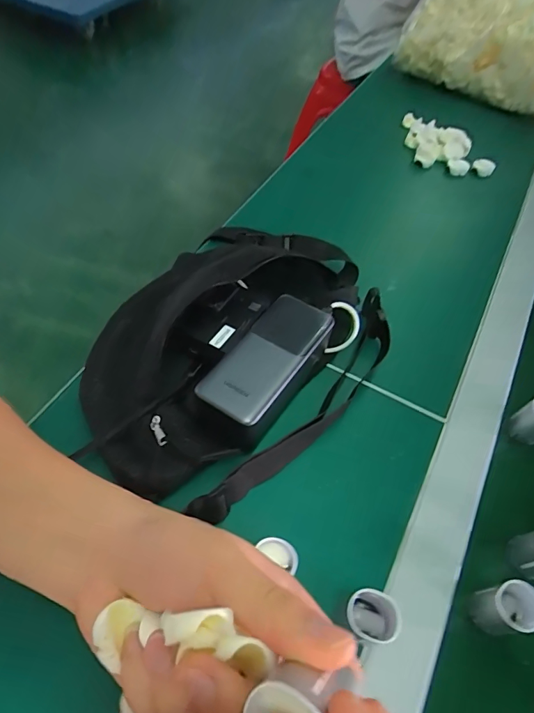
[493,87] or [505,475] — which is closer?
[505,475]

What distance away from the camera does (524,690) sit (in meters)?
0.288

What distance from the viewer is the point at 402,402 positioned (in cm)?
39.0

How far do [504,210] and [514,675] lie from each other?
552 mm

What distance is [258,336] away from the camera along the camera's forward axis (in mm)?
347

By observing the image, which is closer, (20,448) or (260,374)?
(20,448)

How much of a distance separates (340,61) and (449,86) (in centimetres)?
66.1

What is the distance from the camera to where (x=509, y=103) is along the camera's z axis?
757mm

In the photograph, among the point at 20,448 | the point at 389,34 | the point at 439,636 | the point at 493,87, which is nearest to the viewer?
the point at 20,448

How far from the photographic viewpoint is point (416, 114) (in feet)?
2.326

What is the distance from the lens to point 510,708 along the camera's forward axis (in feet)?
0.930

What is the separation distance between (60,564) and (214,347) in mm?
208

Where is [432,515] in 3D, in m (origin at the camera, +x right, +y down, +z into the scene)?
(0.123, 0.125, 0.329)

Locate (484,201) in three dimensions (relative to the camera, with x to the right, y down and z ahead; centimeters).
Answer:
(28.2, -19.5, 63.7)

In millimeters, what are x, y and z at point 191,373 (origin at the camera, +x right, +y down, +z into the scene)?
(-67, 19, 359)

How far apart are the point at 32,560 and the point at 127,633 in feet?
0.226

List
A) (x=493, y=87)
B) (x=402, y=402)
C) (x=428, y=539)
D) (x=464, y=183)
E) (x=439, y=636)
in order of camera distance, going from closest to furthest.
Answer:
(x=439, y=636) → (x=428, y=539) → (x=402, y=402) → (x=464, y=183) → (x=493, y=87)

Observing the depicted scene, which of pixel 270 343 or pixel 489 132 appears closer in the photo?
pixel 270 343

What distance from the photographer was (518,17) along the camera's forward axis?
2.292ft

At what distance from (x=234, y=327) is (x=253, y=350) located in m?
0.042

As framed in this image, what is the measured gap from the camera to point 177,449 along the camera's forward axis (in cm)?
31.1

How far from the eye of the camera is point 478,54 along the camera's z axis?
0.729 m

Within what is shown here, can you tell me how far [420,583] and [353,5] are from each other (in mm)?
1336
